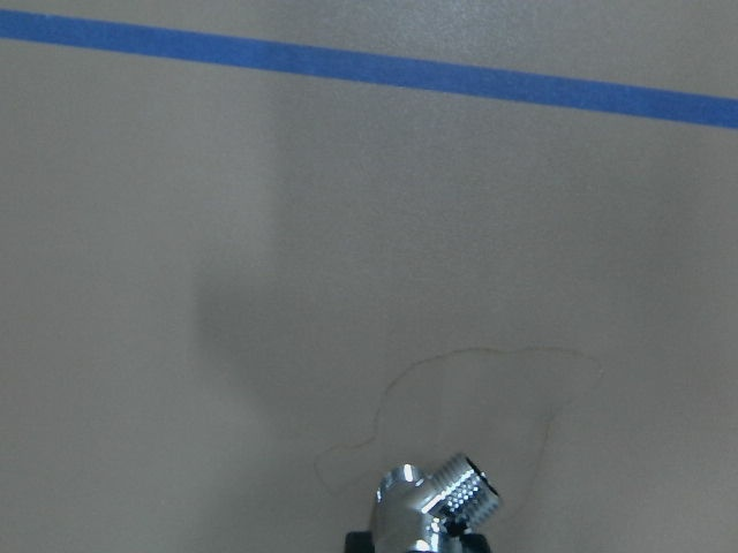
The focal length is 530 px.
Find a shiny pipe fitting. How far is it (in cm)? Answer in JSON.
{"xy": [423, 512], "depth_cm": 16.2}
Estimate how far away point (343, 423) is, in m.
0.195
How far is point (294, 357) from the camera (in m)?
0.194
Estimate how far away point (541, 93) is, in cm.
18.6
